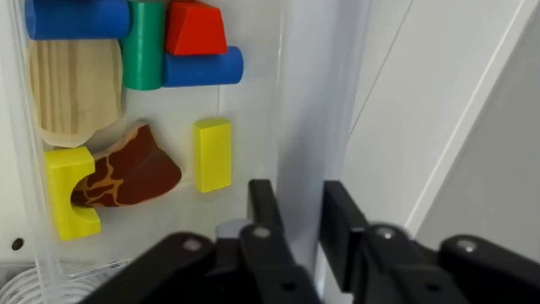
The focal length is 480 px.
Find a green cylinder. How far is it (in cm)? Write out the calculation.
Location: (142, 45)
Endpoints: (121, 43), (163, 44)
Span in pixels = sqrt((163 - 121)^2 + (44 - 43)^2) = 42 px
Physical span: about 2.8 cm
Depth = focal length * physical span / span in pixels = 480 * 2.8 / 42 = 32.0 cm
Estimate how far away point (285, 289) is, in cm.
9.6
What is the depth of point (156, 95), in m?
0.37
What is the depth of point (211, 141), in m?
0.39
